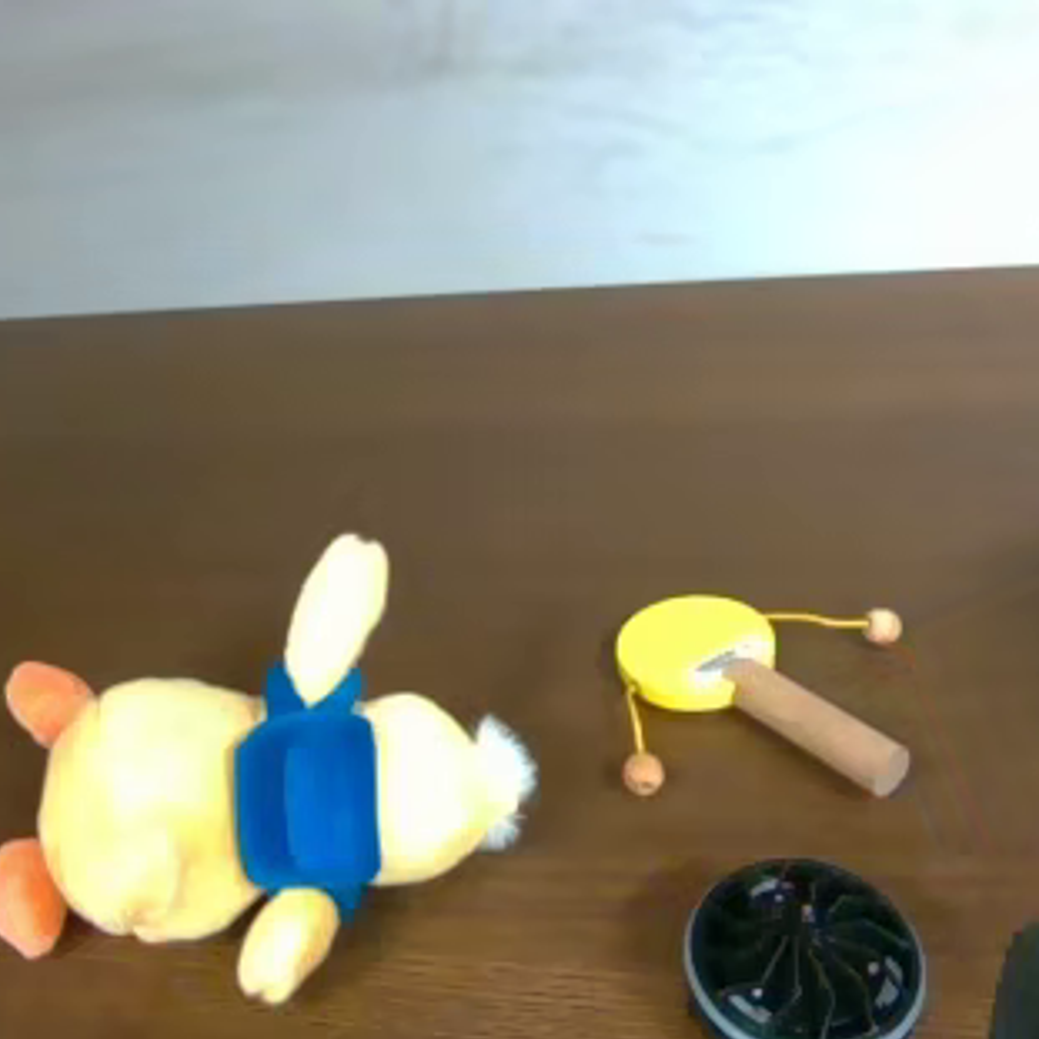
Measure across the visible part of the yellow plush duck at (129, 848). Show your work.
Physical span ≈ 11.8 cm
Edge pixels: (3, 936), (360, 689)
Apparent span = sqrt((360 - 3)^2 + (936 - 689)^2) = 434 px
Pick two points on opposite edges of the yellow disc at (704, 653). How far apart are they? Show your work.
Physical span ≈ 4.9 cm
Edge pixels: (616, 653), (773, 653)
Apparent span = 773 - 616 = 157 px
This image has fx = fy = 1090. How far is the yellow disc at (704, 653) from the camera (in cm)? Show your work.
Depth = focal length * physical span / apparent span = 1090 * 4.9 / 157 = 34.0 cm
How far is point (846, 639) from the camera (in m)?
0.354
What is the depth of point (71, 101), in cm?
60.1
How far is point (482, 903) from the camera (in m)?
0.290
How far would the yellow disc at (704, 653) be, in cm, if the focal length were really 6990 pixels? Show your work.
Depth = focal length * physical span / apparent span = 6990 * 4.9 / 157 = 218.2 cm
